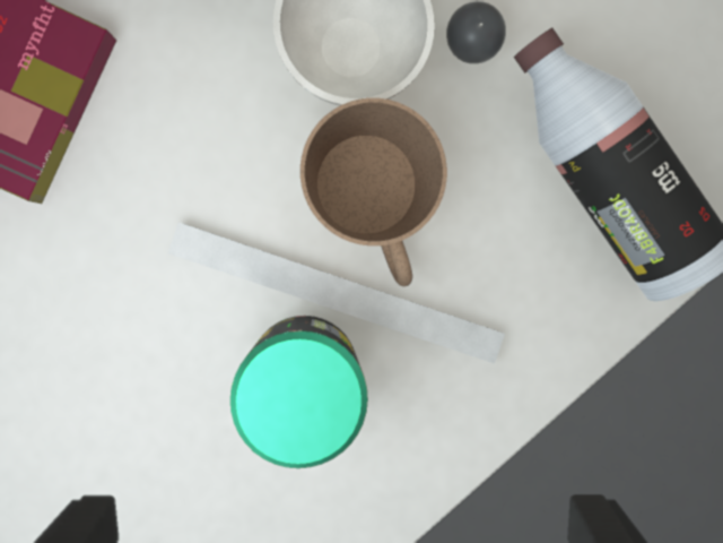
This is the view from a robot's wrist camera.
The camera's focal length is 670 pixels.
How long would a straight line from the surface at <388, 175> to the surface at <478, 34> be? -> 4 in
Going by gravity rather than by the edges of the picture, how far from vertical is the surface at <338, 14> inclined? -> 50°
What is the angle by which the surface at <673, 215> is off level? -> 6°
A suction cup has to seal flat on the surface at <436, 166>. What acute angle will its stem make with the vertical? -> 84°
